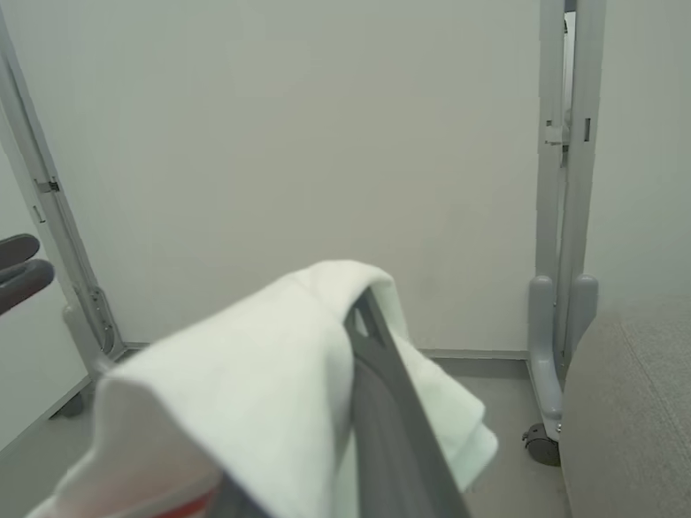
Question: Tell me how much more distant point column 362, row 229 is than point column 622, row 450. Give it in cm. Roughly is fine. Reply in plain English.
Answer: Point column 362, row 229 is farther from the camera than point column 622, row 450 by 43 centimeters.

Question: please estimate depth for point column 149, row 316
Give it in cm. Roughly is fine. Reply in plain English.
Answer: Measured from the camera, point column 149, row 316 is 100 centimeters away.

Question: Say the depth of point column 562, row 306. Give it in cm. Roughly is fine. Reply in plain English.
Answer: Point column 562, row 306 appears at a camera distance of 78 centimeters.

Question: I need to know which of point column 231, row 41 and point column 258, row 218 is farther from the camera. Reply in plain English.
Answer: In terms of distance to the camera, between point column 231, row 41 and point column 258, row 218 the larger belongs to point column 258, row 218.

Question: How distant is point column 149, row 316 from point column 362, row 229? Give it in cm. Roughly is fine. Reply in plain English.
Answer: The straight-line distance between point column 362, row 229 and point column 149, row 316 is 56 centimeters.

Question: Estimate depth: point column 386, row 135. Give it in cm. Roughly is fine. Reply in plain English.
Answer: The estimated depth of point column 386, row 135 from the camera is 73 centimeters.

